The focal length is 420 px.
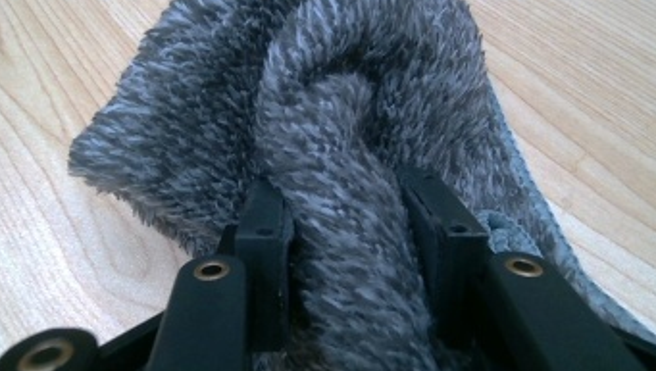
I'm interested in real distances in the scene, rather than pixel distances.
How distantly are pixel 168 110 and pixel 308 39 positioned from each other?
0.034 m

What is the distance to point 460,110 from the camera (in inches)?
4.00

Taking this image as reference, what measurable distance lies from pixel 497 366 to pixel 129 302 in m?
0.089

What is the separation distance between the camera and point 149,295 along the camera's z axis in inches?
4.32

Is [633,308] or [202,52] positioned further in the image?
[633,308]

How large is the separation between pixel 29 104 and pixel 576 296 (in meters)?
0.159

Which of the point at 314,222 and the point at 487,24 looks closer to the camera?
the point at 314,222

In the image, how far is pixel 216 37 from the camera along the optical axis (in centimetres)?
9.1

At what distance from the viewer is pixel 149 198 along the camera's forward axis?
90mm

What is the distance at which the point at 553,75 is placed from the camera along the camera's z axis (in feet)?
0.505

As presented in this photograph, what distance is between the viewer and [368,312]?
7.3cm

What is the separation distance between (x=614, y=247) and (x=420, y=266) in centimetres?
8.1

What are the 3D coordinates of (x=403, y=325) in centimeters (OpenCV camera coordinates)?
(1.3, 2.4, 7.2)

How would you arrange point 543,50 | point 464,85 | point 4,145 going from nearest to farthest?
point 464,85 → point 4,145 → point 543,50

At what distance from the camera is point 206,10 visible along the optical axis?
9.1cm

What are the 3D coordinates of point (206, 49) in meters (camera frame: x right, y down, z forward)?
(-0.027, -0.030, 0.091)

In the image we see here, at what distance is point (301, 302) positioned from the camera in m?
0.077

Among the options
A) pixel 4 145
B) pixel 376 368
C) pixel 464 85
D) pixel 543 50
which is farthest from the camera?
pixel 543 50

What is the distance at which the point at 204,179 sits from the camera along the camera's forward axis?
9.2cm

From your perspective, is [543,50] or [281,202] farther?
[543,50]

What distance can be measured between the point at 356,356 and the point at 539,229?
58 mm

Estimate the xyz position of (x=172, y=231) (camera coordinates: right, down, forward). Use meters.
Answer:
(-0.040, 0.012, 0.105)

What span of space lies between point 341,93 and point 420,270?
39 millimetres
